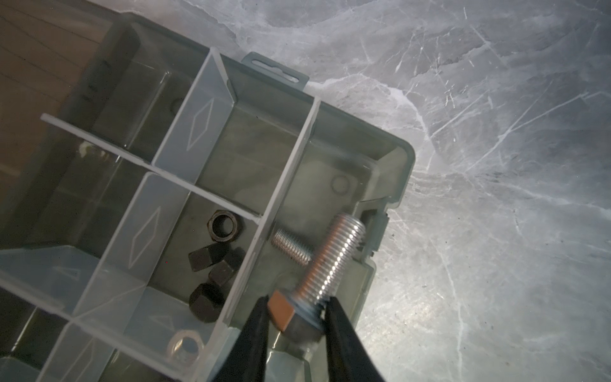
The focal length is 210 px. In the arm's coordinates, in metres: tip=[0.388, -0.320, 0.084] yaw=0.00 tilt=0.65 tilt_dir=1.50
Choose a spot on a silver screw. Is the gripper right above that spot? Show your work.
Silver screw: pixel (285, 240)
Going straight down, the gripper lands at: (296, 311)
Offset right in the image ~ -0.005 m
Offset up in the image ~ 0.026 m
Image right, in the arm's axes = (cos(yaw), sin(yaw)) = (cos(0.00), sin(0.00)) = (1.000, 0.000)
Image up, in the arm's axes = (-sin(yaw), cos(yaw)) = (0.000, 1.000)
Move = offset right * image right + offset up * image up = -0.005 * (1.000, 0.000) + 0.026 * (0.000, 1.000) = (-0.005, 0.026) m
Target = tip + move = (0.388, -0.320) + (-0.005, 0.026) = (0.383, -0.294) m
Length of the move = sqrt((-0.005)**2 + 0.026**2) = 0.026 m
Lined up (within 0.02 m)? 0.026 >= 0.02, so no
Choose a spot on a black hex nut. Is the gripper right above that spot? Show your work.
Black hex nut: pixel (228, 267)
Going straight down, the gripper lands at: (296, 311)
Offset right in the image ~ -0.041 m
Offset up in the image ~ 0.012 m
Image right, in the arm's axes = (cos(yaw), sin(yaw)) = (cos(0.00), sin(0.00)) = (1.000, 0.000)
Image up, in the arm's axes = (-sin(yaw), cos(yaw)) = (0.000, 1.000)
Move = offset right * image right + offset up * image up = -0.041 * (1.000, 0.000) + 0.012 * (0.000, 1.000) = (-0.041, 0.012) m
Target = tip + move = (0.388, -0.320) + (-0.041, 0.012) = (0.347, -0.308) m
Length of the move = sqrt((-0.041)**2 + 0.012**2) = 0.043 m
Lined up (within 0.02 m)? 0.043 >= 0.02, so no
